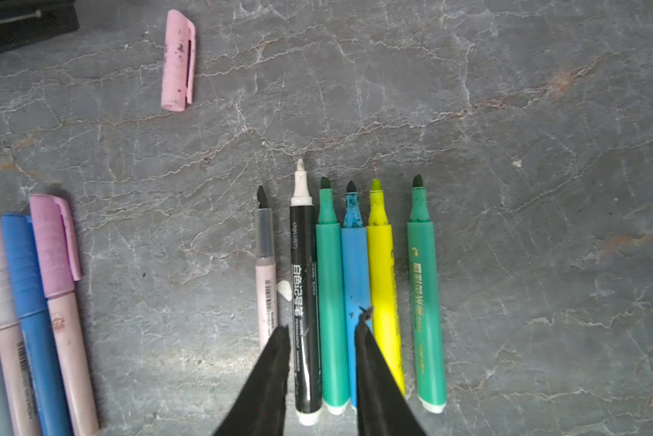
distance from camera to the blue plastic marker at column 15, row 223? The blue plastic marker at column 15, row 223 sits about 161 mm away.
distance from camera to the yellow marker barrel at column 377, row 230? The yellow marker barrel at column 377, row 230 sits about 157 mm away.
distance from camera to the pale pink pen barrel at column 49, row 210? The pale pink pen barrel at column 49, row 210 sits about 163 mm away.
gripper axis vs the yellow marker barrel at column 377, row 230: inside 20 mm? no
